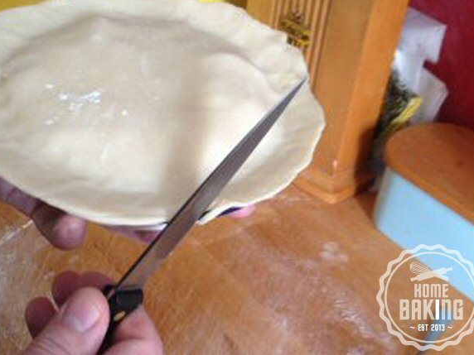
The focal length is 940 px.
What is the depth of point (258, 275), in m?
0.919
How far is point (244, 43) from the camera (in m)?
0.778
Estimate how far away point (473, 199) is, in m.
0.946
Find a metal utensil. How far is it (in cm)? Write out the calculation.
Location: (184, 221)
Opposite edges: (102, 347), (301, 82)
Span in pixels = sqrt((301 - 102)^2 + (347 - 82)^2) = 331 px
Real span ≈ 23.0 cm
Distance = focal length * real span / span in pixels = 940 * 23.0 / 331 = 65.3 cm
